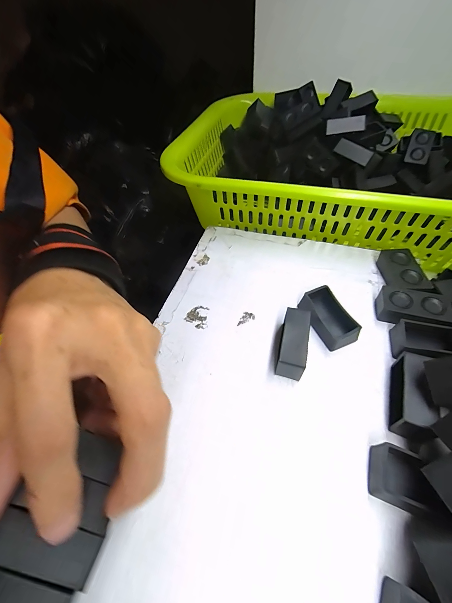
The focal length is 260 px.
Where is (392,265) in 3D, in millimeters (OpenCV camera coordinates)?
(134, -32, 212)

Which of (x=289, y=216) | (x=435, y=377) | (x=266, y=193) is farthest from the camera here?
(x=289, y=216)

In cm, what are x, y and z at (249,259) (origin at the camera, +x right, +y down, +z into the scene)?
(2.2, -4.2, 23.9)

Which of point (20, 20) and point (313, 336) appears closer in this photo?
point (313, 336)

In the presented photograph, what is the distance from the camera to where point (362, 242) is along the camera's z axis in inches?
9.92

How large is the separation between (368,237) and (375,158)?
12.5 centimetres

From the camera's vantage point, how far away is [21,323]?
0.094 metres

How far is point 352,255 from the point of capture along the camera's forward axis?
241mm

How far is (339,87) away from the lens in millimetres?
307

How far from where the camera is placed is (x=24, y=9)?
845 millimetres

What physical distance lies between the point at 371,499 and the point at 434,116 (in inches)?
17.50

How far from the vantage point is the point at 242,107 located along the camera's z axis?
0.371 meters

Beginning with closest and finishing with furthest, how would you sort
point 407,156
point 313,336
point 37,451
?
point 37,451, point 313,336, point 407,156

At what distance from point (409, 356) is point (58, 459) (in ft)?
0.586

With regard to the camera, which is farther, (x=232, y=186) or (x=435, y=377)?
(x=232, y=186)

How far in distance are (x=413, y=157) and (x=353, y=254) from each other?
16.8 cm

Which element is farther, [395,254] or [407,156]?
[407,156]

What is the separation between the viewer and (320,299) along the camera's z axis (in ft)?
0.632

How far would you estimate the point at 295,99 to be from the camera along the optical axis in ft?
1.058

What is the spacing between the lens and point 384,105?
1.102 feet

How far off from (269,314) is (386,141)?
0.302 meters

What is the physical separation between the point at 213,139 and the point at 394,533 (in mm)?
411

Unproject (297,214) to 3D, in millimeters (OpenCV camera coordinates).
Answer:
(67, -85, 242)
